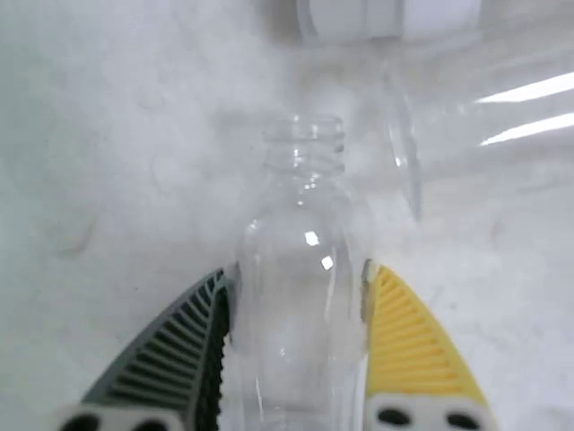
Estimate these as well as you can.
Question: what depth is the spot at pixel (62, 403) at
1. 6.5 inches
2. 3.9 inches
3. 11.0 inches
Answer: 1. 6.5 inches

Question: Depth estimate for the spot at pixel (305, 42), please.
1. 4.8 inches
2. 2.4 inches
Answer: 1. 4.8 inches

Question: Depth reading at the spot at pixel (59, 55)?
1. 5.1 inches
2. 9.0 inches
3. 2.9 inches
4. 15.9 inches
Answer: 1. 5.1 inches

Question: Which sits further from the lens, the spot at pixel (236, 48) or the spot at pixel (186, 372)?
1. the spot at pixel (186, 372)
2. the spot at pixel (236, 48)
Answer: 2. the spot at pixel (236, 48)

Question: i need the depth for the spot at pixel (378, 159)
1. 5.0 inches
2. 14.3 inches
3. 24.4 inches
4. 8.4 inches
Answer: 1. 5.0 inches

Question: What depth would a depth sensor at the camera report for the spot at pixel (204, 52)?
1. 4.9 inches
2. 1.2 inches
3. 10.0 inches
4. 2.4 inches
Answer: 1. 4.9 inches

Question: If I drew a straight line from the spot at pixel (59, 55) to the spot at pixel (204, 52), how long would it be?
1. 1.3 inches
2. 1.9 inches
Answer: 2. 1.9 inches

